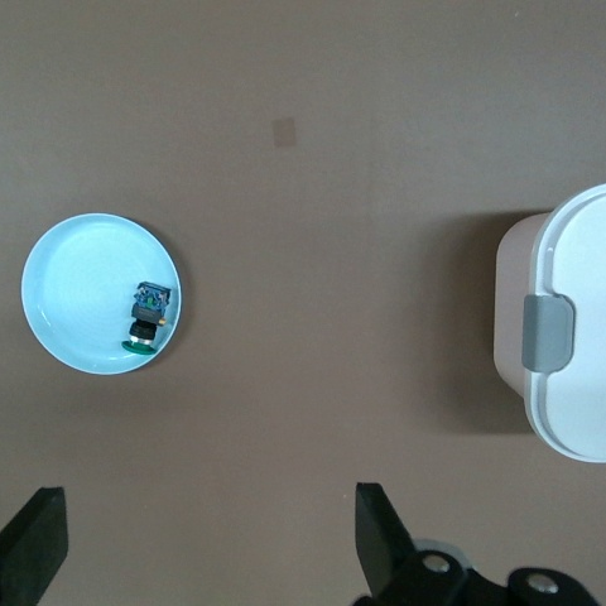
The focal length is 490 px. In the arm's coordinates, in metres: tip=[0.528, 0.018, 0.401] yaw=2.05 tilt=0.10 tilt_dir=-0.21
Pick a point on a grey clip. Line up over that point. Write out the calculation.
Grey clip: pixel (548, 335)
Where the gripper would land: (259, 303)
Error right in the picture ≈ 0.242 m
Error up in the picture ≈ -0.003 m
Picture right, in the arm's axes = (cos(yaw), sin(yaw)) = (cos(2.05), sin(2.05)) = (-0.461, 0.887)
Picture up, in the arm's axes = (-sin(yaw), cos(yaw)) = (-0.887, -0.461)
Move = error right × picture right + error up × picture up = 0.242 × (-0.461, 0.887) + (-0.003) × (-0.887, -0.461) = (-0.109, 0.216) m
New position = tip + move = (0.528, 0.018) + (-0.109, 0.216) = (0.419, 0.234) m
Distance to move = √((-0.109)² + 0.216²) = 0.242 m
Lined up already (within 0.02 m)? 0.242 ≥ 0.02, so no
